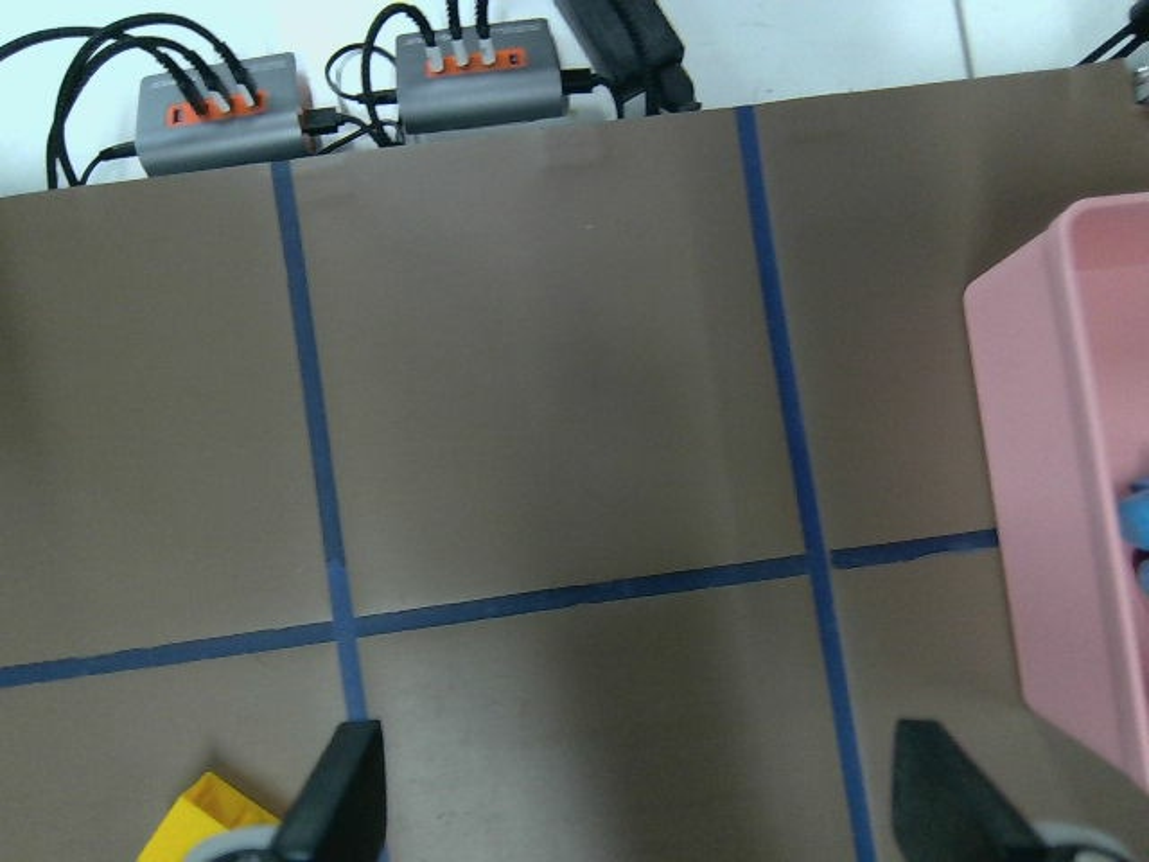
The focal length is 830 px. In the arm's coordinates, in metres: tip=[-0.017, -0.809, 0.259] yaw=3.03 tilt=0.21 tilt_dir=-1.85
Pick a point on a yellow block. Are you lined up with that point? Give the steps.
Yellow block: at (209, 809)
Where the gripper would land: (591, 596)
Error right in the picture ≈ -0.179 m
Error up in the picture ≈ -0.091 m
Picture right, in the arm's axes = (cos(yaw), sin(yaw)) = (cos(3.03), sin(3.03)) = (-0.994, 0.111)
Picture up, in the arm's axes = (-sin(yaw), cos(yaw)) = (-0.111, -0.994)
Move = error right × picture right + error up × picture up = -0.179 × (-0.994, 0.111) + (-0.091) × (-0.111, -0.994) = (0.188, 0.071) m
New position = tip + move = (-0.017, -0.809) + (0.188, 0.071) = (0.171, -0.738) m
Distance to move = √(0.188² + 0.071²) = 0.201 m
Lined up (within 0.02 m)? 0.201 ≥ 0.02, so no
